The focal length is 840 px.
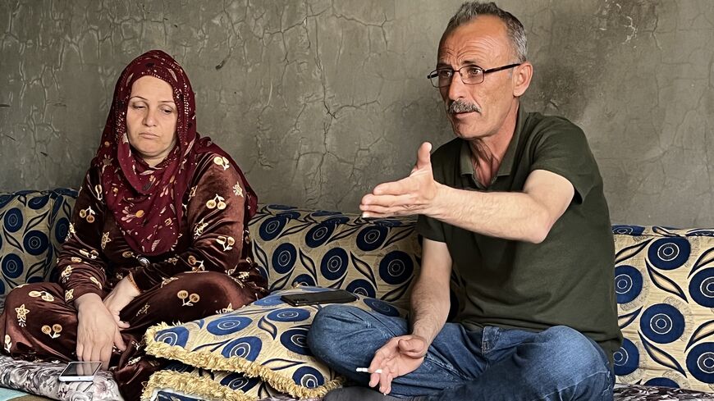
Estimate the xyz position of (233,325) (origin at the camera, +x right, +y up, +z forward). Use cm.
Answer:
(-33, -33, 221)

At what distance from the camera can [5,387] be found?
2.41m

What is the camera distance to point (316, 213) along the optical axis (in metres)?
2.94

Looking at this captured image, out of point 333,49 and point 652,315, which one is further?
point 333,49

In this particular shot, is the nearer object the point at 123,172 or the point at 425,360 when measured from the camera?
the point at 425,360

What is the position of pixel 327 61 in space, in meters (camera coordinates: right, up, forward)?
(-0.12, 0.55, 3.31)

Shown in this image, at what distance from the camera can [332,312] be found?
2.09 meters

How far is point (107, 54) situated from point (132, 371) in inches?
79.3

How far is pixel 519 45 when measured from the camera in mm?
2225

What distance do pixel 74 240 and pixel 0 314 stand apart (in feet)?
1.07

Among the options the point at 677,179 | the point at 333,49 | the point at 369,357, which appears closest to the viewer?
the point at 369,357

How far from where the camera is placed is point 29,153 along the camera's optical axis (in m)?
4.14

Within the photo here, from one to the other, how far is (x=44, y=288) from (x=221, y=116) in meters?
1.20

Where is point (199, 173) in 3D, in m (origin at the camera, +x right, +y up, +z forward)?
(-0.51, 0.09, 2.68)

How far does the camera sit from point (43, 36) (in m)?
4.05

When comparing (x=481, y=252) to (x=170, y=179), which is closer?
(x=481, y=252)

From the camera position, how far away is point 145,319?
2457 millimetres

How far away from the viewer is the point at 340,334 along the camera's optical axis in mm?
2047

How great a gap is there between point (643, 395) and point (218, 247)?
1.27 metres

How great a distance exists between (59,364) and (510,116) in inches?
58.0

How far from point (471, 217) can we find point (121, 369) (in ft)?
3.77

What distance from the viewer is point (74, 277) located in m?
2.65

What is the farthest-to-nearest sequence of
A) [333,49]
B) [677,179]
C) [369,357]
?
[333,49] > [677,179] > [369,357]
